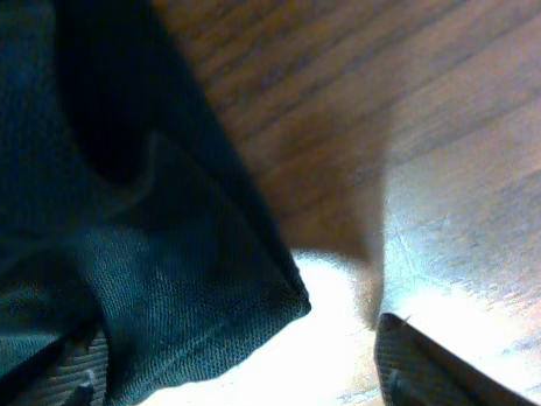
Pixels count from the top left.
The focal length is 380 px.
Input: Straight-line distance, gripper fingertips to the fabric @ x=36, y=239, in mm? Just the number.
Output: 54
